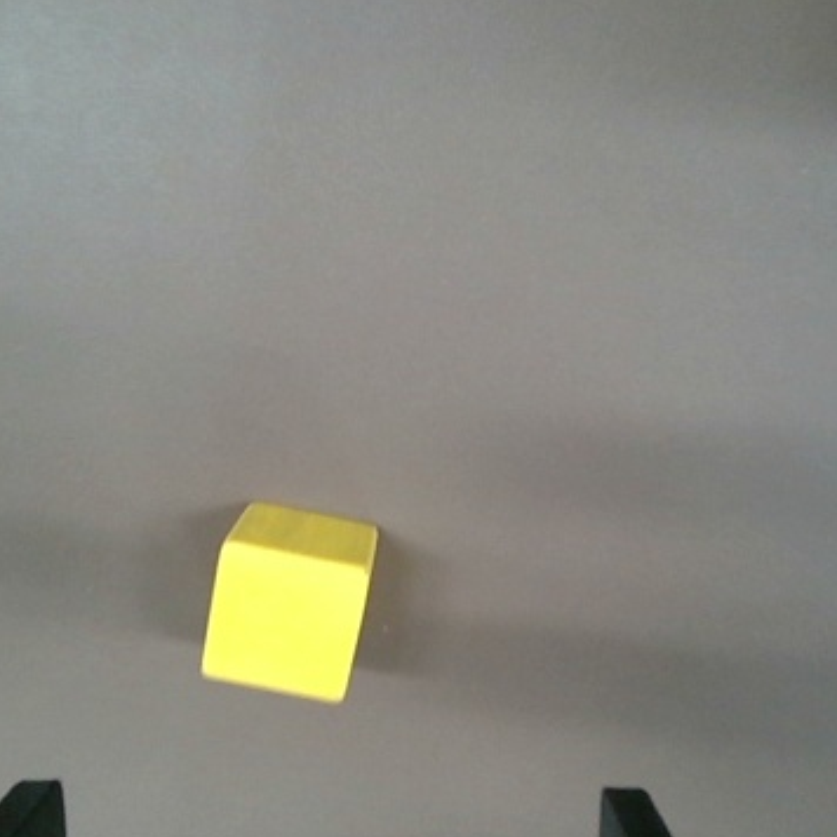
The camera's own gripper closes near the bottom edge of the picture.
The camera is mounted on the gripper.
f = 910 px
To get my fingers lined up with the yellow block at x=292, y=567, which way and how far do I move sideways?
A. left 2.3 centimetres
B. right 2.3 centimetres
A
